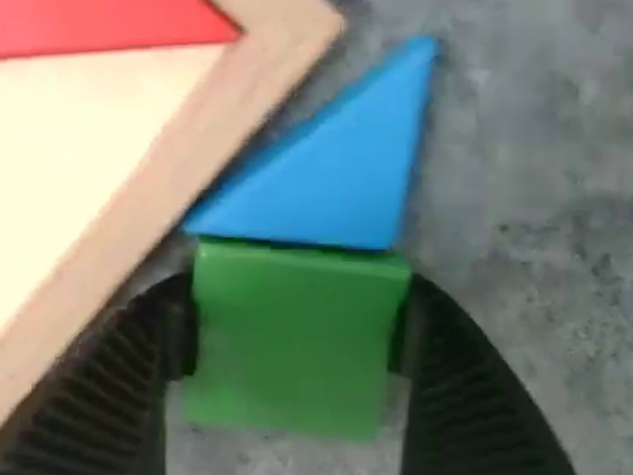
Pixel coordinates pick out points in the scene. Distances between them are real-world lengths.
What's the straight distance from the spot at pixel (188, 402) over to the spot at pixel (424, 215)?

2.0 inches.

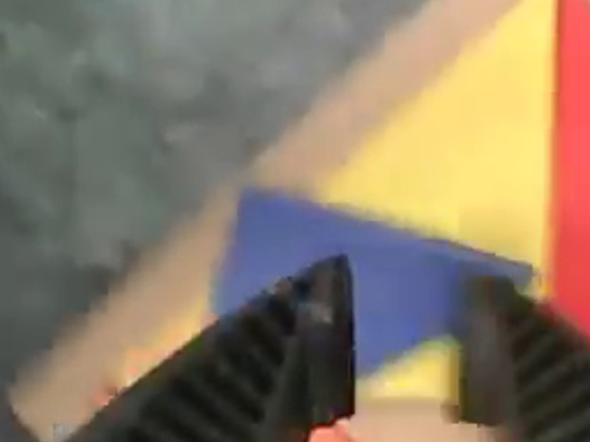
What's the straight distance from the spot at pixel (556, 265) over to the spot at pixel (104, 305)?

3.0 inches.

